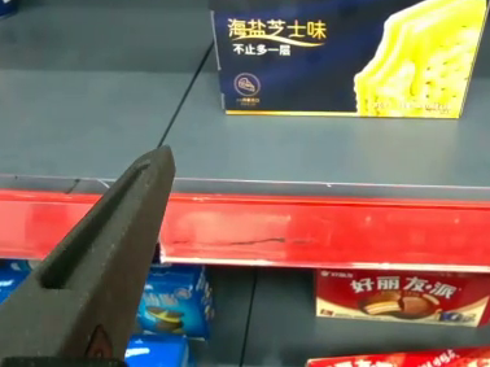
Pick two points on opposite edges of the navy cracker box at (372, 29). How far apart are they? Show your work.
Actual size ≈ 17.6 cm
Edges: (214, 29), (482, 29)
Apparent size = 482 - 214 = 268 px
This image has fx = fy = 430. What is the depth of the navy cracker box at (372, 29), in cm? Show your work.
Depth = focal length * actual size / apparent size = 430 * 17.6 / 268 = 28.2 cm
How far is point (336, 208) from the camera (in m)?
0.248
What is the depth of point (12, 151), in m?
0.273
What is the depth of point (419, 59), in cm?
29.3
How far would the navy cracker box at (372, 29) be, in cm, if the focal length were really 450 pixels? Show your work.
Depth = focal length * actual size / apparent size = 450 * 17.6 / 268 = 29.6 cm
